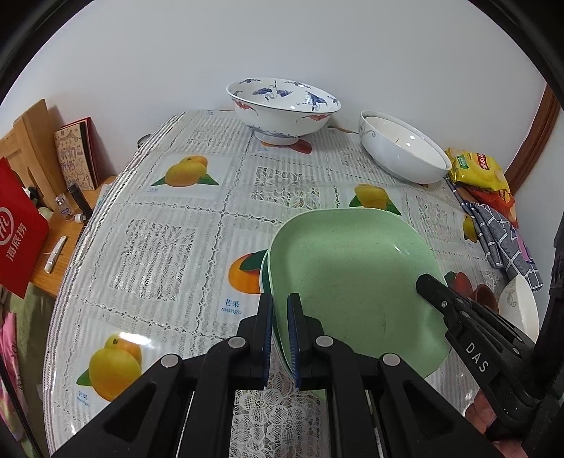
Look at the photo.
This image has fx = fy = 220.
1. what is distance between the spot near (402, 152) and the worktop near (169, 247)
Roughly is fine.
Looks like 321 mm.
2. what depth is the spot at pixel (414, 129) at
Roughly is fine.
Looks like 351 mm.
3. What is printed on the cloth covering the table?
It has orange-yellow fruits with green leaves over a background of small print.
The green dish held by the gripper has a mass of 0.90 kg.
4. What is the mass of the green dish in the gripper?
0.90 kg
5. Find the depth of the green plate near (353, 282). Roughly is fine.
Close to 170 mm.
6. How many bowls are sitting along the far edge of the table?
There are two bowls along the far edge.
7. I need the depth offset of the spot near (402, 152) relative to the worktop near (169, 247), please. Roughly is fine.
It's 68 mm deeper.
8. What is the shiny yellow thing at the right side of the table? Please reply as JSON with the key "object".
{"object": "packet"}
